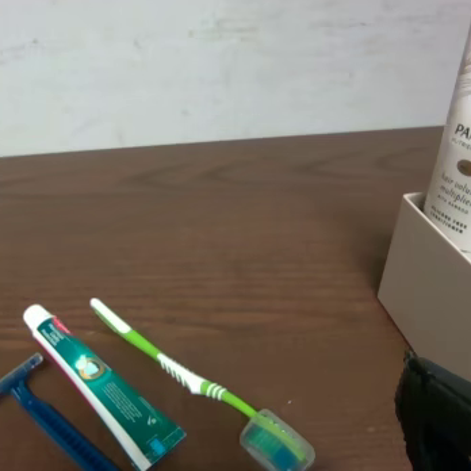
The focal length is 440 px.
Query: If the image is split into two equal columns numbered 0 and 1 from the left, which holds the teal toothpaste tube, column 1 or column 0? Return JSON.
Result: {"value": "column 0"}
Query: Suppose you trimmed away the right half of the picture. Would most of the teal toothpaste tube remain? Return JSON.
Result: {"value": "yes"}
